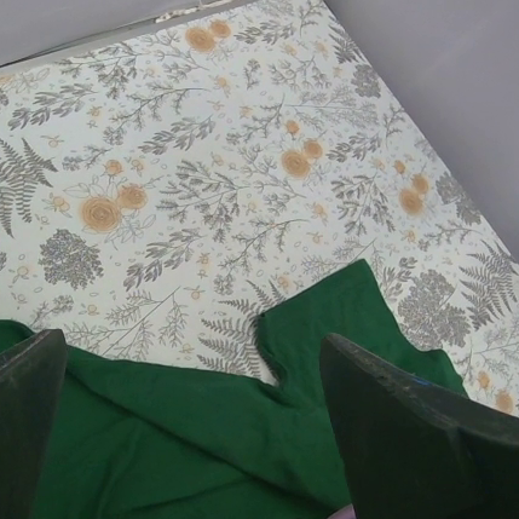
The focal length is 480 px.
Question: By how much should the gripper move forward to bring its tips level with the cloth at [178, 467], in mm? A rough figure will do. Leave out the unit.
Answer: 64

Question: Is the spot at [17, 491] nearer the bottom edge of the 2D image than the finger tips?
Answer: yes

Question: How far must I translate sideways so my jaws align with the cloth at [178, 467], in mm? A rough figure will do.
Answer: left by 14

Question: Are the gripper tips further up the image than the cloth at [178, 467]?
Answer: yes

